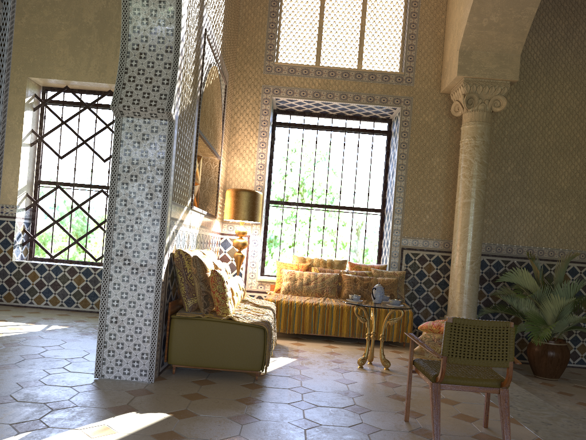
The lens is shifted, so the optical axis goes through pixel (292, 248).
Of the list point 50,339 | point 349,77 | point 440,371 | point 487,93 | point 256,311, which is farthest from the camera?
point 349,77

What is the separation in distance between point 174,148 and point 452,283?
649 centimetres

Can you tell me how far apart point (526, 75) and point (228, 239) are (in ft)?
24.3

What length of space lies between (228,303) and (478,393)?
352cm

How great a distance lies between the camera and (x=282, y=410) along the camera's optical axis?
5.35 metres

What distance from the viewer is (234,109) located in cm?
1100

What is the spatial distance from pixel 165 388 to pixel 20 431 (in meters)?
1.76

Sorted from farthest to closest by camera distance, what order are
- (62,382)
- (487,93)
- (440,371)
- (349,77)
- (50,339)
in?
(349,77) → (487,93) → (50,339) → (62,382) → (440,371)

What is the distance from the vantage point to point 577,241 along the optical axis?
11026mm

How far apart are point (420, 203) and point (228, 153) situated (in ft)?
14.1

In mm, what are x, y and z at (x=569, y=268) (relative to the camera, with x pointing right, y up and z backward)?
(6017, -436, -11019)

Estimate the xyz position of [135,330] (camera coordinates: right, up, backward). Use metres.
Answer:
(-1.86, -0.97, -5.97)

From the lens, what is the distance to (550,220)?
11024 millimetres

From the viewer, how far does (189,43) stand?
21.4ft

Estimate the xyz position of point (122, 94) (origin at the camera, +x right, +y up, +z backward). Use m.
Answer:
(-1.98, 1.78, -5.87)

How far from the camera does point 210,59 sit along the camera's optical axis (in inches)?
319

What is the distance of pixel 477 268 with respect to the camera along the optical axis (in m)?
10.1

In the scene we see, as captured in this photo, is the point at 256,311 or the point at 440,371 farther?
the point at 256,311

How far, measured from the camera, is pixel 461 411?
5.85m

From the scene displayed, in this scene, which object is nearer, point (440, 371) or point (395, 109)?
point (440, 371)

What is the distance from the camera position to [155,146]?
5.98 meters

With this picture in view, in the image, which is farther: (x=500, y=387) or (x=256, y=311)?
(x=256, y=311)

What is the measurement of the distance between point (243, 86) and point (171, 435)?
8.33 m
